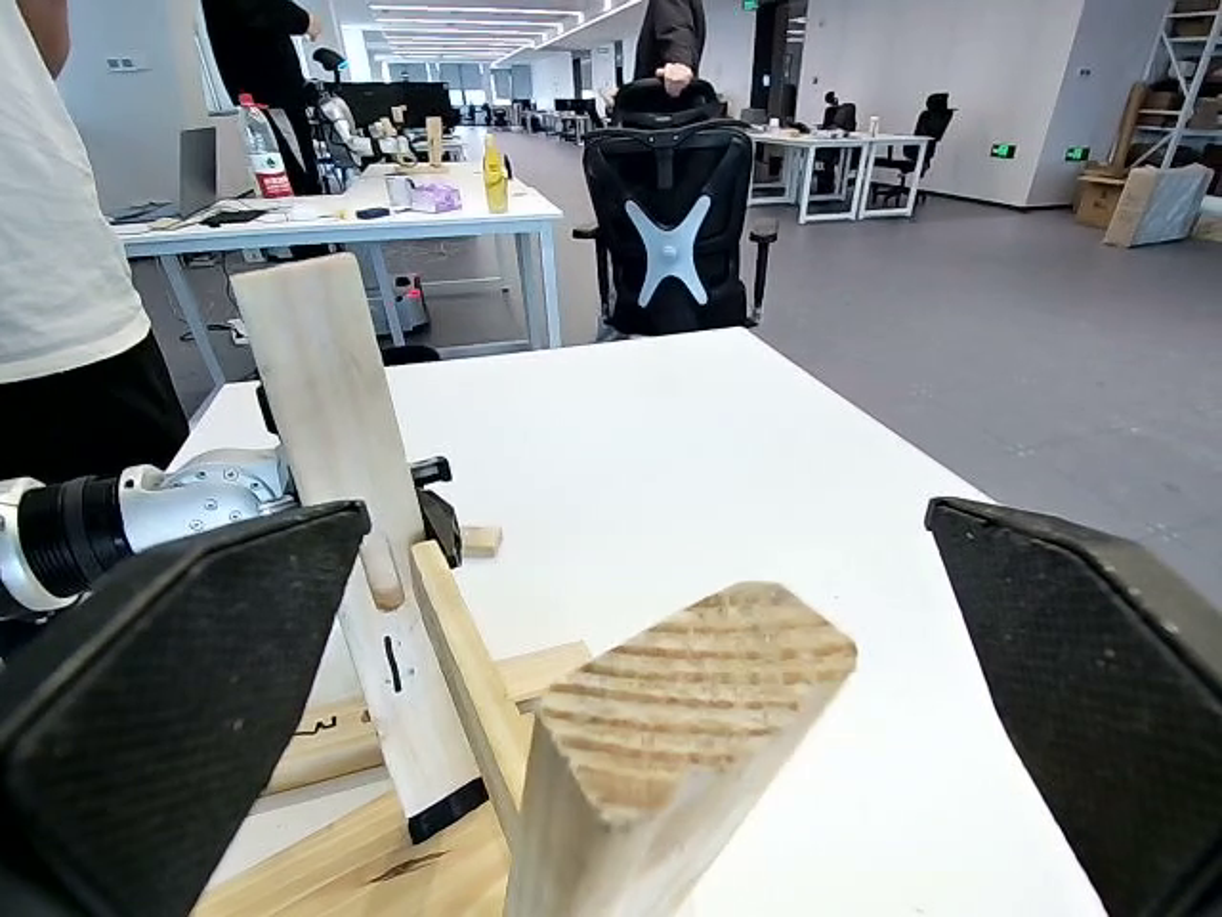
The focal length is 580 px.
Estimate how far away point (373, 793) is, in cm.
29.7
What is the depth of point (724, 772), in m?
0.07
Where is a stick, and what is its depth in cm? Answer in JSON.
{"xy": [659, 744], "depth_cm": 7.8}
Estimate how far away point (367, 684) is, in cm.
24.8
